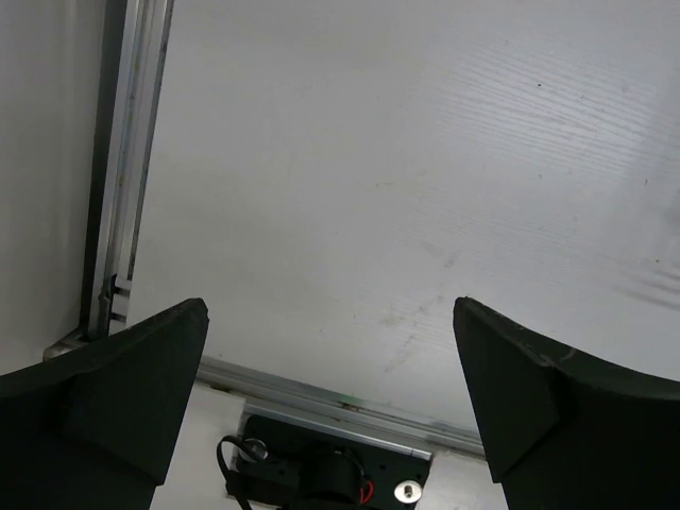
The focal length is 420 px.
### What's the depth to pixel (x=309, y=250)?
378mm.

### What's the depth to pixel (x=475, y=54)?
328mm.

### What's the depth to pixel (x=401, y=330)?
396mm.

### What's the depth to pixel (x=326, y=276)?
384mm.

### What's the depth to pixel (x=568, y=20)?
319mm.

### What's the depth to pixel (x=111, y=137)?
400mm.

